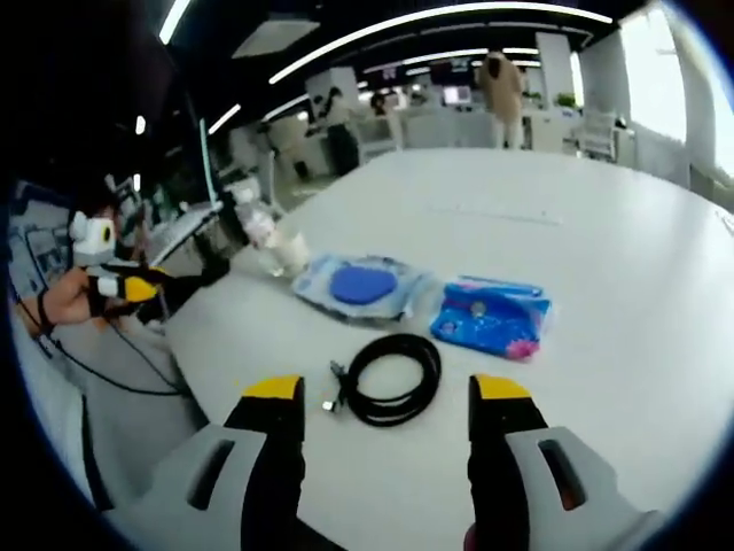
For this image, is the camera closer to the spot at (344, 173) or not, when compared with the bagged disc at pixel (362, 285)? No
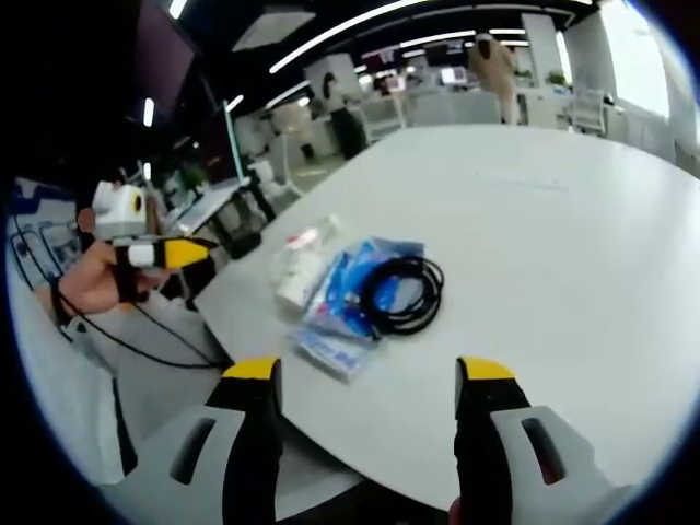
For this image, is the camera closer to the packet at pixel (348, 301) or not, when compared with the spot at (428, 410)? No
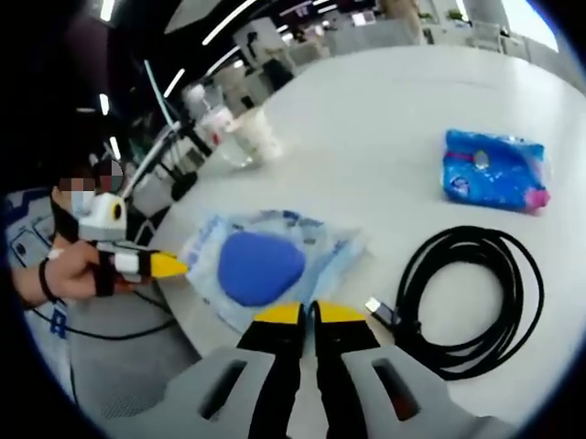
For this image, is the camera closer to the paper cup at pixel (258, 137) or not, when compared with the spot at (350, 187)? No
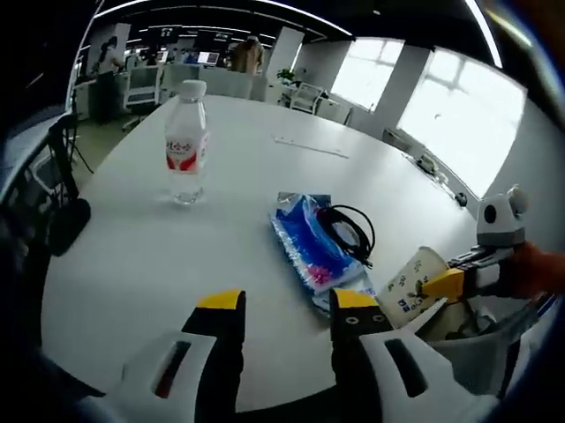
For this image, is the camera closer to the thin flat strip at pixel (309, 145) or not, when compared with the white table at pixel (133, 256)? No
